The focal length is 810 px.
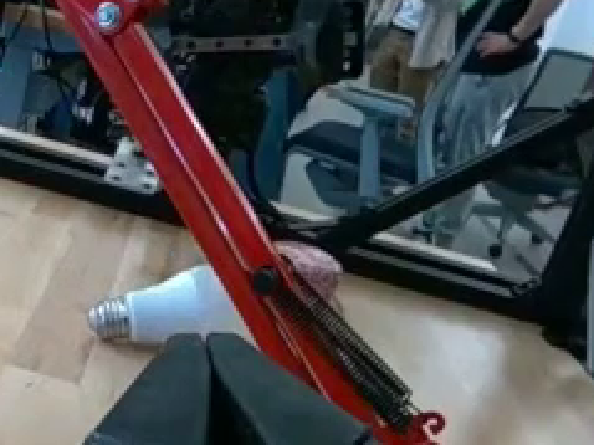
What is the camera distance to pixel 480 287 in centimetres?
82.9

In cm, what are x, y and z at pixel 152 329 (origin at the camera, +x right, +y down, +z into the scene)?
(-9.5, 7.0, 51.8)

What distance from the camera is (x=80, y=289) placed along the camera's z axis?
565 millimetres

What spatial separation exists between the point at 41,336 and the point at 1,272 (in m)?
0.09

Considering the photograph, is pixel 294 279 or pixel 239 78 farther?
pixel 239 78

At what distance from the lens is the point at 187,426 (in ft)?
0.25

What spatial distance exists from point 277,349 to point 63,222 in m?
0.46

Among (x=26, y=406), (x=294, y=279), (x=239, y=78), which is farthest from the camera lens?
(x=239, y=78)

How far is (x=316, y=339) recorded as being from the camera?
264 mm

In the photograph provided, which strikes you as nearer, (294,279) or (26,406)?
(294,279)

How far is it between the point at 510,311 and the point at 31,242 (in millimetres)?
468

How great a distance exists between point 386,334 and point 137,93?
0.47m

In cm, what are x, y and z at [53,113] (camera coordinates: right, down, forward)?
(-83.0, -37.5, 265.4)

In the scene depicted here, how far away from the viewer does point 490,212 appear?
451.3 cm

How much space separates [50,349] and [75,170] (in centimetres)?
33.1

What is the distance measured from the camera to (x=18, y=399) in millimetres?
413

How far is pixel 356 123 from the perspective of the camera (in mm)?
3086

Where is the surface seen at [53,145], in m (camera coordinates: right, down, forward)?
(-0.262, -0.084, 0.837)

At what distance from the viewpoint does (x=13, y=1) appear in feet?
7.01

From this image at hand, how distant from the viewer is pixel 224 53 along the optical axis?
1.921 feet

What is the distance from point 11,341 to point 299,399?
0.42 metres

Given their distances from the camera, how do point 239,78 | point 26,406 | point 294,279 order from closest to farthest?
point 294,279
point 26,406
point 239,78
